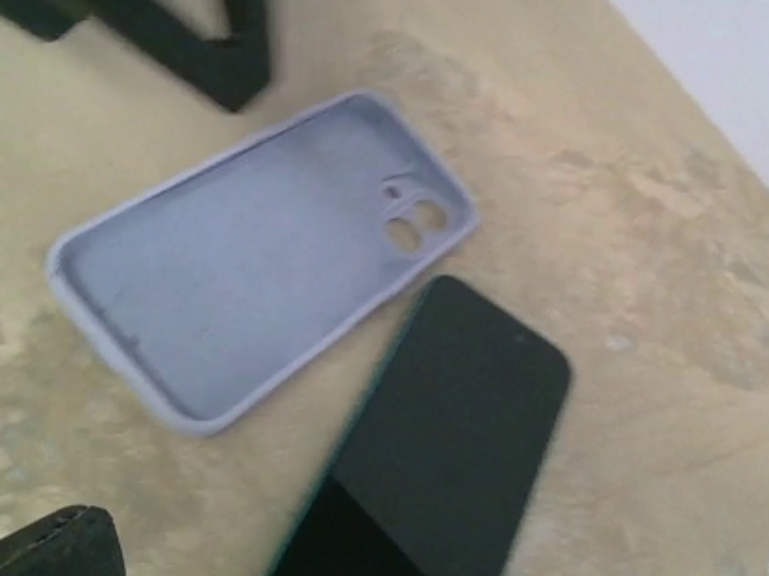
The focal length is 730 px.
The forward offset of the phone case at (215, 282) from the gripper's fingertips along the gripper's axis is 5.7 in.
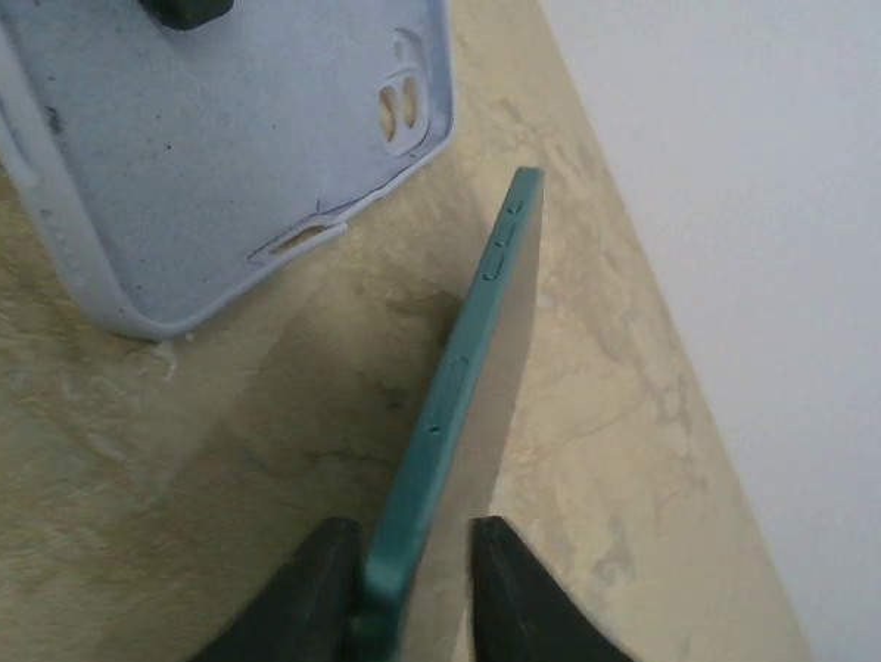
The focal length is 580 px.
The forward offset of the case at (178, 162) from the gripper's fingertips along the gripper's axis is 1.7 in.
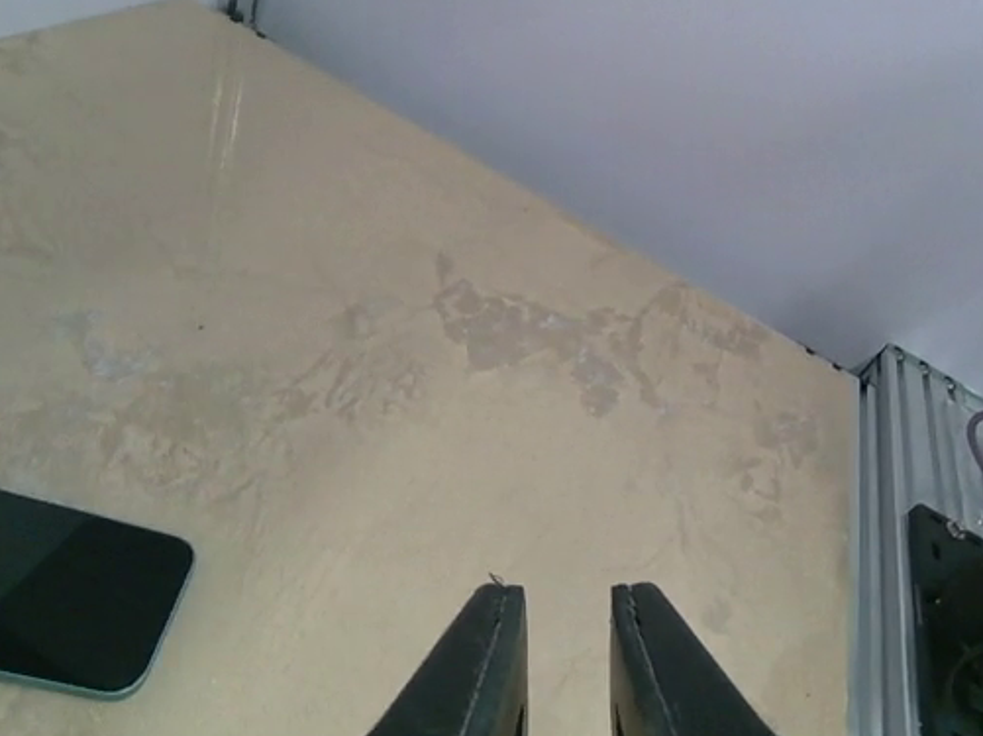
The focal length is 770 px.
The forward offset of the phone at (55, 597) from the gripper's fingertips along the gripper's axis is 6.1 in.
